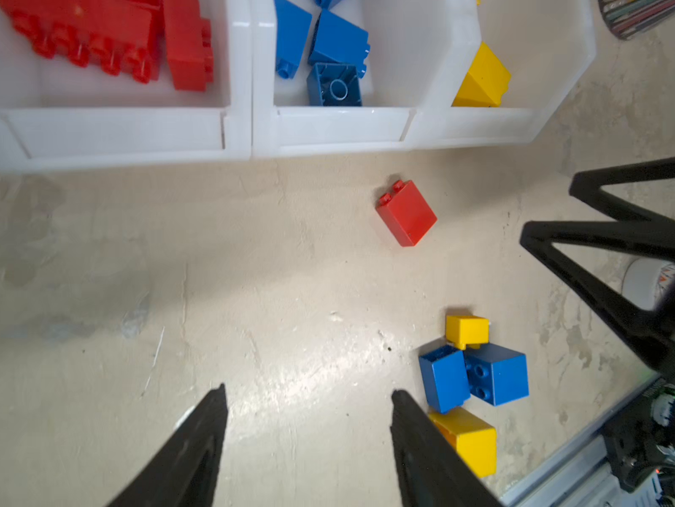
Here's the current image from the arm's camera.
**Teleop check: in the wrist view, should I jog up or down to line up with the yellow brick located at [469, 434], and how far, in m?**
0.124 m down

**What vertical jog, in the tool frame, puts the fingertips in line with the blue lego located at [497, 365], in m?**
0.090 m down

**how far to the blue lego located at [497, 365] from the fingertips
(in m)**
0.198 m

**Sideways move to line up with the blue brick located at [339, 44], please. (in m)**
0.024 m right

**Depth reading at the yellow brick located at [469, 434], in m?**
0.211 m

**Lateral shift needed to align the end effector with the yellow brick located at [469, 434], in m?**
0.120 m right

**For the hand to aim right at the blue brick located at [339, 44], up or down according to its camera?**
Up

